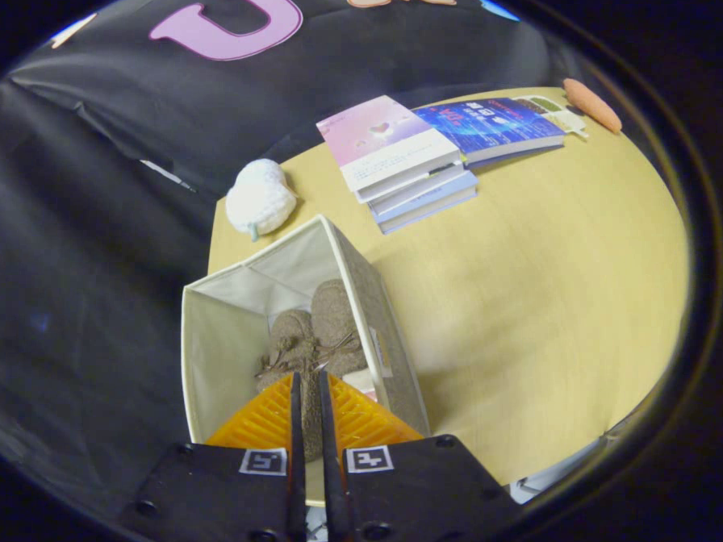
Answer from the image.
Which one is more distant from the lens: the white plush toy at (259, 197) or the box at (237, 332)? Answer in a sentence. The white plush toy is deeper.
